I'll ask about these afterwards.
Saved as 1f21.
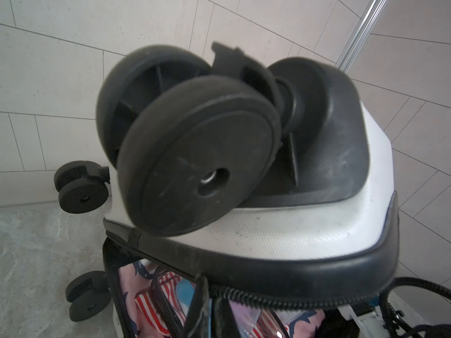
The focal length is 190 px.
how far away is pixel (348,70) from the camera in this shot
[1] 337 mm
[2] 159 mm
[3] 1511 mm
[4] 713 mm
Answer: [4]
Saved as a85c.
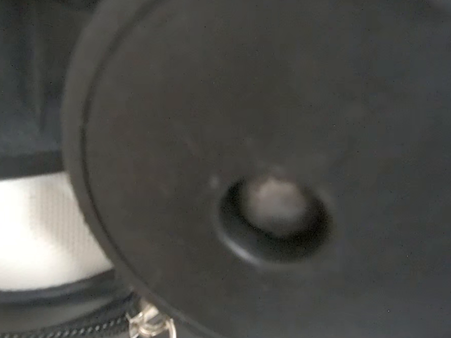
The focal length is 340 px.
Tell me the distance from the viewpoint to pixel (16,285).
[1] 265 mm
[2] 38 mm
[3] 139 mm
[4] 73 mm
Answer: [4]
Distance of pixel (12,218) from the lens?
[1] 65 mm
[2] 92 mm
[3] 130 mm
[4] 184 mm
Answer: [1]
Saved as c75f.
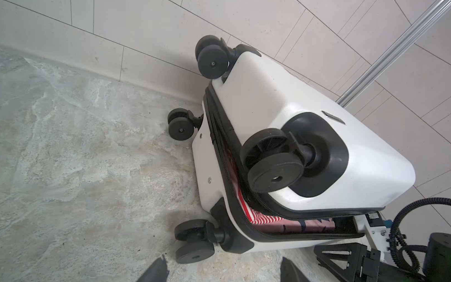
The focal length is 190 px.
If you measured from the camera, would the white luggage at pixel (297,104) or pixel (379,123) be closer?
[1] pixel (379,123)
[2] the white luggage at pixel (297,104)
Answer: [2]
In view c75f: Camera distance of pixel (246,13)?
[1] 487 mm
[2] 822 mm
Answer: [1]
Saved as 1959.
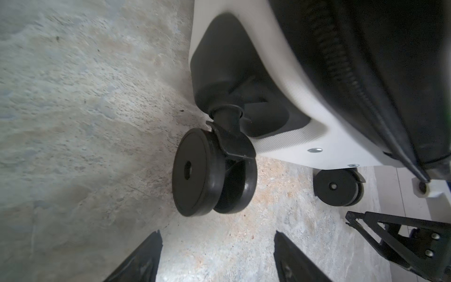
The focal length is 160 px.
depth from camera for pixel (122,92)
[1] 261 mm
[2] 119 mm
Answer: [2]
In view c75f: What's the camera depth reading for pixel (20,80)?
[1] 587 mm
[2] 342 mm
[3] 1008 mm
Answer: [2]
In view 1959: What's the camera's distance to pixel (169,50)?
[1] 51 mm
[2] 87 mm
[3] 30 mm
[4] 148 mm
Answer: [4]
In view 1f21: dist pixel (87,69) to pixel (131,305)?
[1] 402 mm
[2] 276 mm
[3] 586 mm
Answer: [1]
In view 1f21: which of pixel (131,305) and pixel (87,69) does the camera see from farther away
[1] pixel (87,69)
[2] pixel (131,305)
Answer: [1]
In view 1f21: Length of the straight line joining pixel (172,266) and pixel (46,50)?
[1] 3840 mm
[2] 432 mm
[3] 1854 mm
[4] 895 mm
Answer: [2]
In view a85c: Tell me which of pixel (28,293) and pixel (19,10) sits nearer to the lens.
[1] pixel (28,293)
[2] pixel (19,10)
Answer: [2]
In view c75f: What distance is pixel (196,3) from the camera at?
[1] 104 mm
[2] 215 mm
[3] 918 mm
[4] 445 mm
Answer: [4]
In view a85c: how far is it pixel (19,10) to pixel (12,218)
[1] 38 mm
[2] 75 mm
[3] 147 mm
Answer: [1]
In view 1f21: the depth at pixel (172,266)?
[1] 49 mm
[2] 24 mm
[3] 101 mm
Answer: [3]
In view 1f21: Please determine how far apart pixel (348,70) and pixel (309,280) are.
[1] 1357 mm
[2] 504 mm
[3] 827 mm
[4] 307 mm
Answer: [3]
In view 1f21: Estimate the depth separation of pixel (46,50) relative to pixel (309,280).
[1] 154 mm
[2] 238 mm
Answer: [2]
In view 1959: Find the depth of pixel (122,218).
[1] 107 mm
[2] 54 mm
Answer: [1]
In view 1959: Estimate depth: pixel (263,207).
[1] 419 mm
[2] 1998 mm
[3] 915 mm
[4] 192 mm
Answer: [4]
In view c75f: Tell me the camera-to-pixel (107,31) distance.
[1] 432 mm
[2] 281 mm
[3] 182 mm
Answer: [1]
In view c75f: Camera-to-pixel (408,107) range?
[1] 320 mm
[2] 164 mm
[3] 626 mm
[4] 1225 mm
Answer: [3]
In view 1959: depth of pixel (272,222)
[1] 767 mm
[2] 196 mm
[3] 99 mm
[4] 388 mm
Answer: [2]
